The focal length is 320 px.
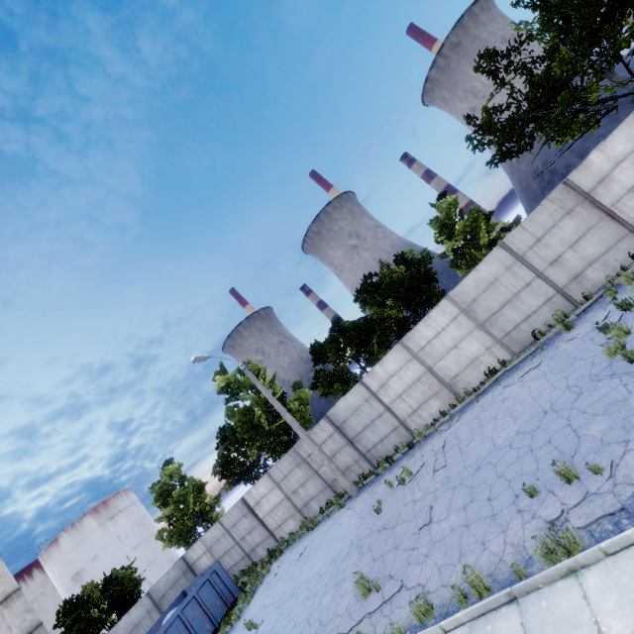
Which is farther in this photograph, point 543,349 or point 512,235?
point 512,235

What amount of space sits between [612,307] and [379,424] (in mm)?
10270

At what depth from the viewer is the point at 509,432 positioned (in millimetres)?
8961

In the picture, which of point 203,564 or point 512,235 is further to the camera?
point 203,564

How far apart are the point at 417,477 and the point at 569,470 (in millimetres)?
6478

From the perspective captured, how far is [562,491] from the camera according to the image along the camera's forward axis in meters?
5.88

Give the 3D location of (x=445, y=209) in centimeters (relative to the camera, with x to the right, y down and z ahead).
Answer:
(690, -579, 1706)

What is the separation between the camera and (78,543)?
144 ft

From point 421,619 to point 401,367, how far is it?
985cm

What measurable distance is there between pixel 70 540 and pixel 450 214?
61.4 meters

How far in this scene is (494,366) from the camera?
1351 cm

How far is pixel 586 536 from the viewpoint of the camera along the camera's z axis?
4797 millimetres

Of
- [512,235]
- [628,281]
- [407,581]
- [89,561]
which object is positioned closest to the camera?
[407,581]

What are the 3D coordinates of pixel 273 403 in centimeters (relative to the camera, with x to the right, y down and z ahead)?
(-227, 457, 1672)

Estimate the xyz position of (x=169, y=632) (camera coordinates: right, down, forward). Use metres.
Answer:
(-6.80, 14.59, 14.66)

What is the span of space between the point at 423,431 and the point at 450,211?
1253cm

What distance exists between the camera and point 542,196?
7456 centimetres

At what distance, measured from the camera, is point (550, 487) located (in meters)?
6.19

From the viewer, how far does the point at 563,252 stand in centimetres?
1200

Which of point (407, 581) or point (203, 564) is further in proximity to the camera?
point (203, 564)

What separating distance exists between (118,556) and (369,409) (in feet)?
167

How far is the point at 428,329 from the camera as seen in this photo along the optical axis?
14391 mm

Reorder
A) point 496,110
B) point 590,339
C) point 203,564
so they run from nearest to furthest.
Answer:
point 590,339
point 496,110
point 203,564
